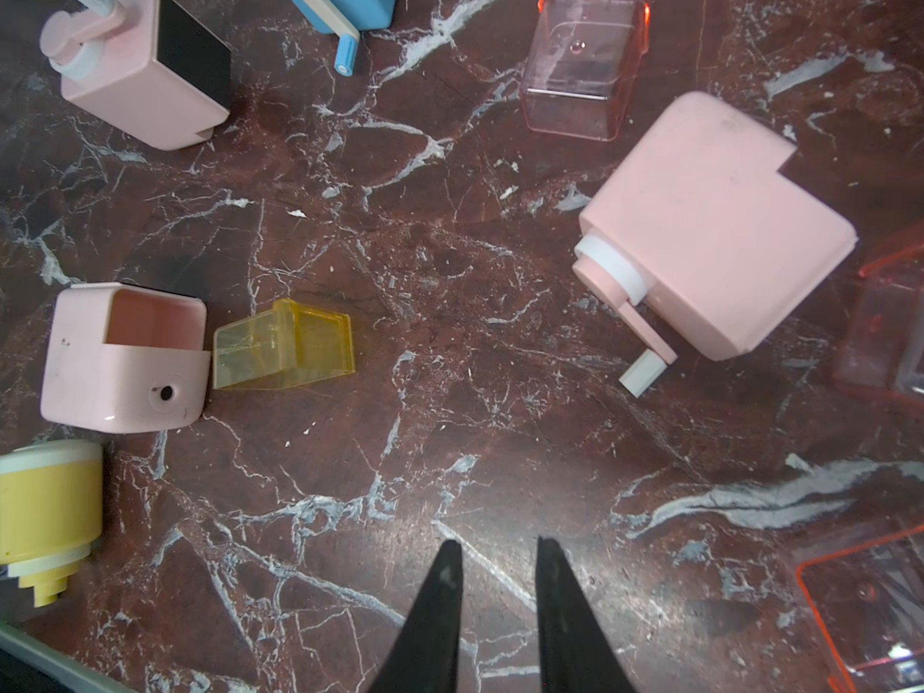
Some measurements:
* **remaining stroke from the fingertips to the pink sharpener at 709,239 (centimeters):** 7.5
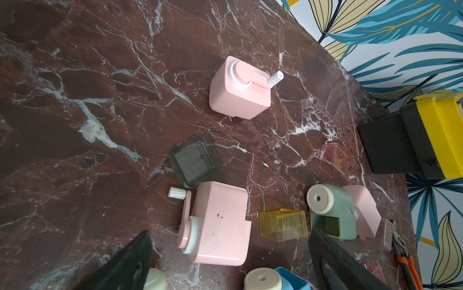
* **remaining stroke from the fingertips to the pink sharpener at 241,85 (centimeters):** 15.7
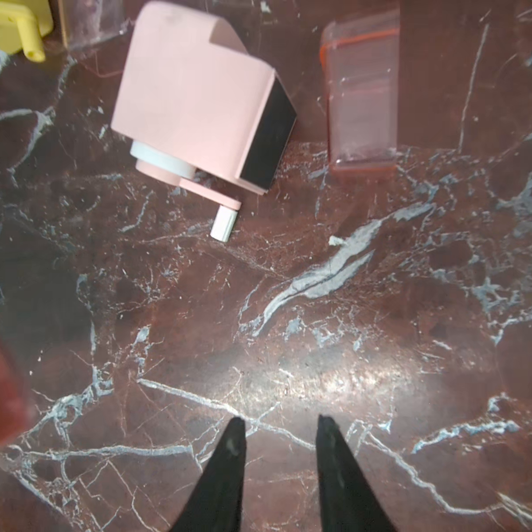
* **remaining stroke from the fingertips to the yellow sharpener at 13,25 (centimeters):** 16.5
